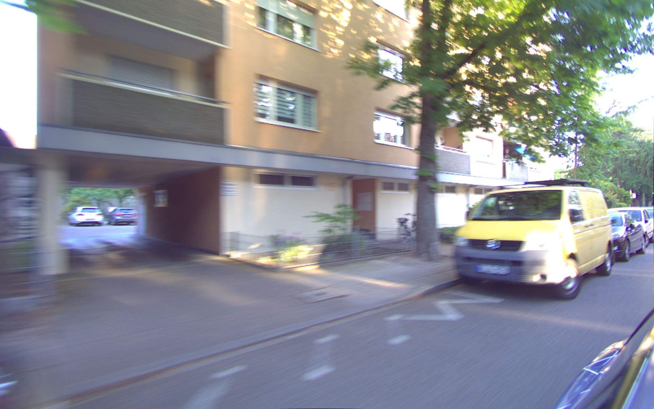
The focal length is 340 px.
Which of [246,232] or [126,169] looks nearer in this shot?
[246,232]

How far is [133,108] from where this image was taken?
7806 millimetres

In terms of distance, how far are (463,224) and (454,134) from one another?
1319 centimetres

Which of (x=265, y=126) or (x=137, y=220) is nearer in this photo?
(x=265, y=126)

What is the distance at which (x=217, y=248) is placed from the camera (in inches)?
391

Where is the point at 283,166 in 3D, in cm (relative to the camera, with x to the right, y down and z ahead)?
(-116, -98, 997)

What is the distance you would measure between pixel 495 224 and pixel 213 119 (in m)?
7.14

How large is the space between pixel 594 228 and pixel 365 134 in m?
8.12

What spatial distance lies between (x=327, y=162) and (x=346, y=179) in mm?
1564

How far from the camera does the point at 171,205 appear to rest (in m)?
13.5

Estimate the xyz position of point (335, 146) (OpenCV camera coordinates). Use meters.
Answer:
(0.46, -1.89, 12.20)

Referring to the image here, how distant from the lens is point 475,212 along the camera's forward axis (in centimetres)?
709

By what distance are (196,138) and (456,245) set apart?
21.8ft

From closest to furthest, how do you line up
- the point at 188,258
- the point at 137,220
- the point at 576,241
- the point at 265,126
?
the point at 576,241 < the point at 188,258 < the point at 265,126 < the point at 137,220

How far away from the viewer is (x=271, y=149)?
382 inches

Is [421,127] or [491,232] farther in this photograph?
[421,127]

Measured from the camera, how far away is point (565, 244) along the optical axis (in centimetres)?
543

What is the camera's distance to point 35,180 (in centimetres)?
717

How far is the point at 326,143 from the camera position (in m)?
11.9

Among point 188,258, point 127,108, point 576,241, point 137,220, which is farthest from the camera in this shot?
point 137,220

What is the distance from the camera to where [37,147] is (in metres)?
7.02

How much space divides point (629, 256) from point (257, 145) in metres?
11.0

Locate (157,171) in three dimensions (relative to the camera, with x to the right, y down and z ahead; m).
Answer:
(-5.53, -0.94, 11.33)
